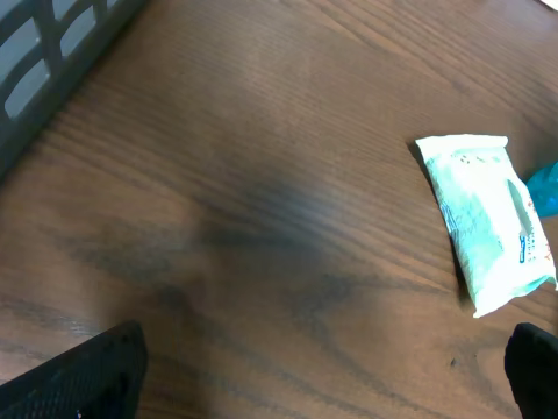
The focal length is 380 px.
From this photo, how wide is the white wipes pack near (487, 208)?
Around 56 millimetres
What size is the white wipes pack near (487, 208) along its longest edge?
Around 113 millimetres
